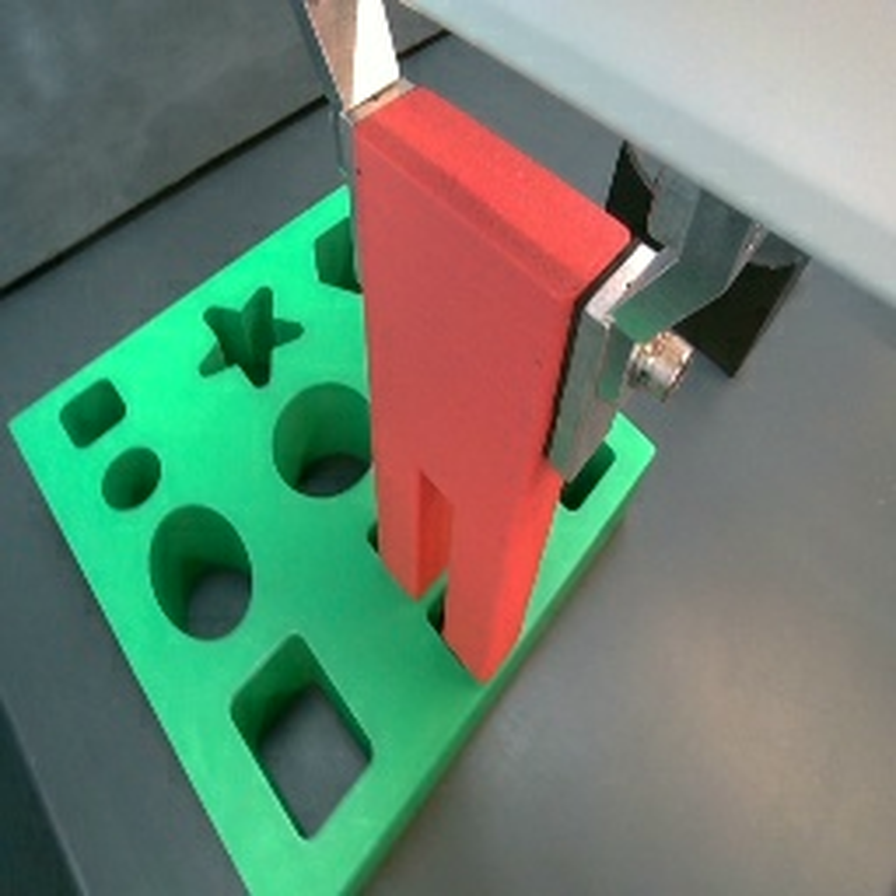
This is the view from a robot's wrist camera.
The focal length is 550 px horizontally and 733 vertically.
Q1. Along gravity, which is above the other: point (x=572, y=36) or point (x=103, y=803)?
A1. point (x=572, y=36)

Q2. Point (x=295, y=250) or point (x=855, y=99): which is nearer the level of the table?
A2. point (x=295, y=250)

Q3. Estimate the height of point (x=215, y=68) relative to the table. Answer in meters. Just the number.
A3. 0.040

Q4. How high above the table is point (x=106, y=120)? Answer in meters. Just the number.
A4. 0.040

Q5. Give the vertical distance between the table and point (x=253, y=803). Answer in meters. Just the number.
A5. 0.048

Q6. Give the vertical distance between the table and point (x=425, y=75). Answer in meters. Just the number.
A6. 0.000

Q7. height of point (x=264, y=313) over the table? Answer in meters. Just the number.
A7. 0.035

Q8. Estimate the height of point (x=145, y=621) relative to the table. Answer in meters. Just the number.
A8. 0.048

